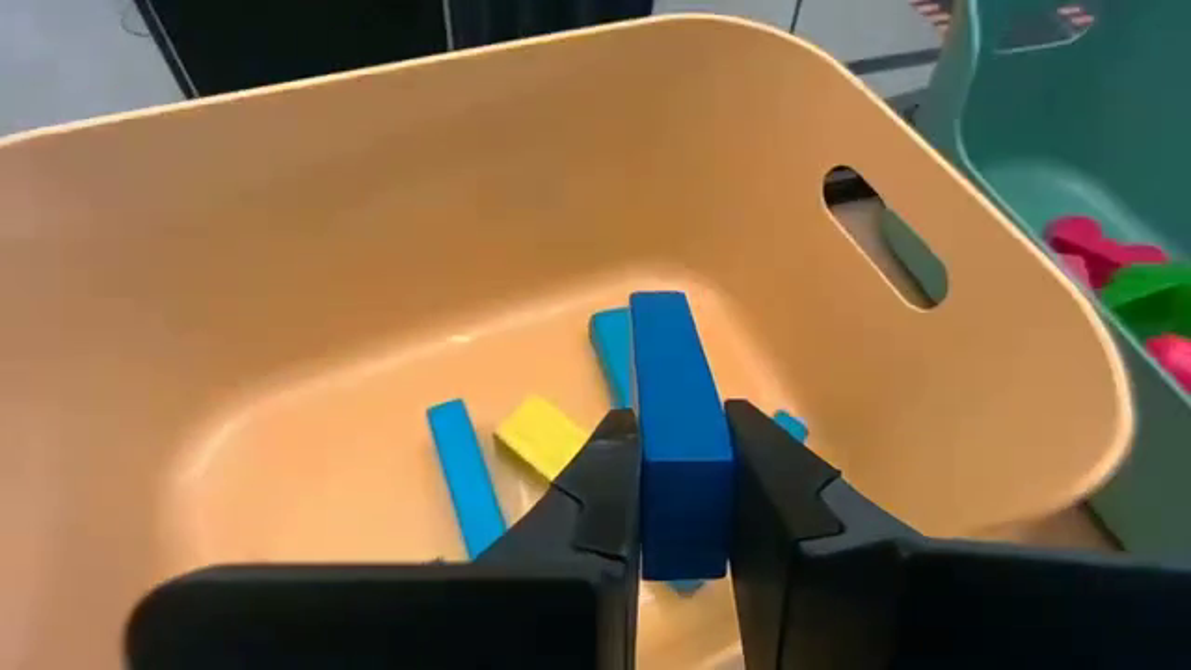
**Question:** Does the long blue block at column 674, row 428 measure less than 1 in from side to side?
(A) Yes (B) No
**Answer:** (A) Yes

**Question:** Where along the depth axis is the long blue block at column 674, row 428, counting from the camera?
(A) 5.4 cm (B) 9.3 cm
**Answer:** (B) 9.3 cm

